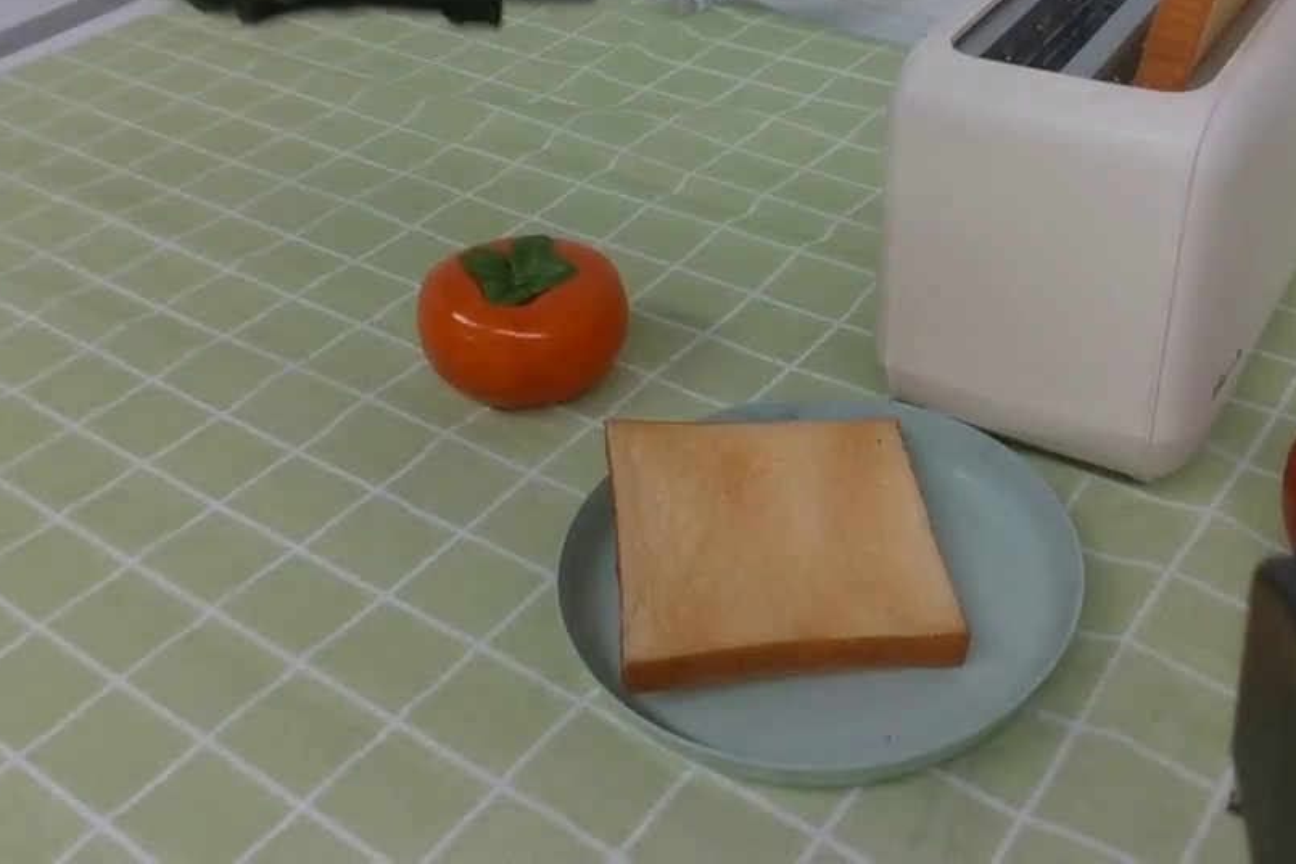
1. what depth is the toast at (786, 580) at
19.7 inches
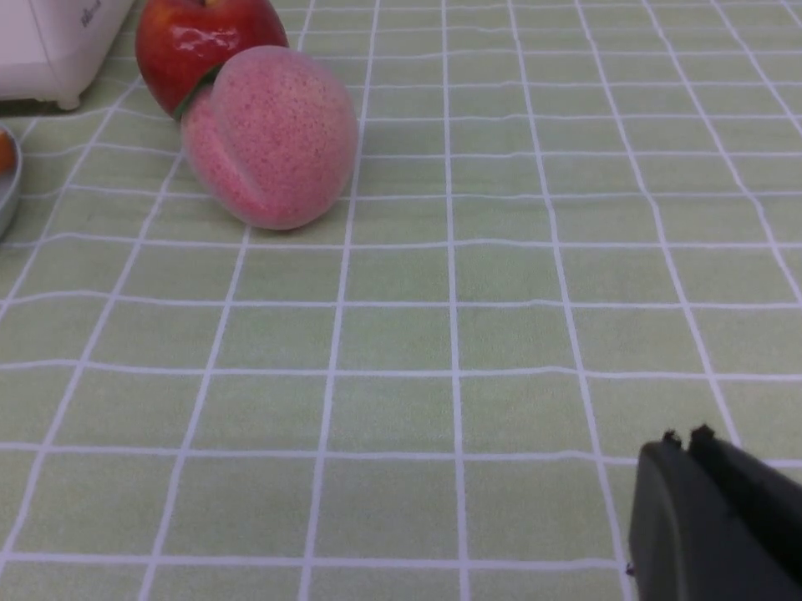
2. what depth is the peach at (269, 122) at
12.5 inches
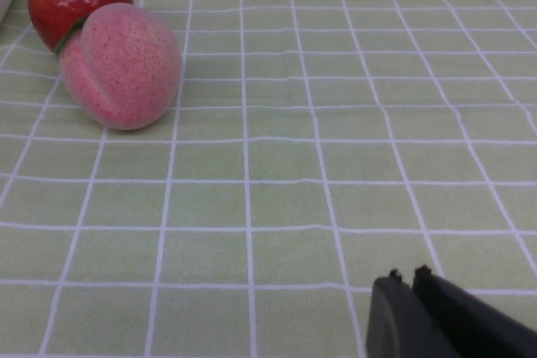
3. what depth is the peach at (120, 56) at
12.5 inches
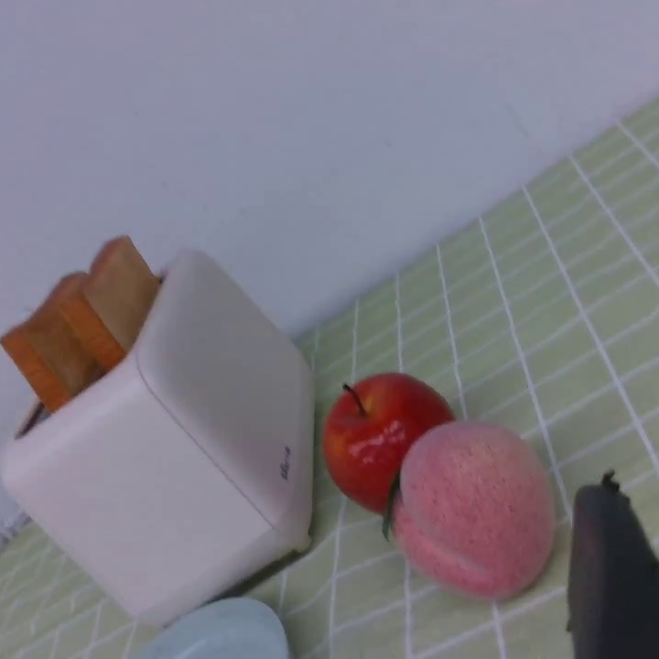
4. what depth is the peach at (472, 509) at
14.4 inches
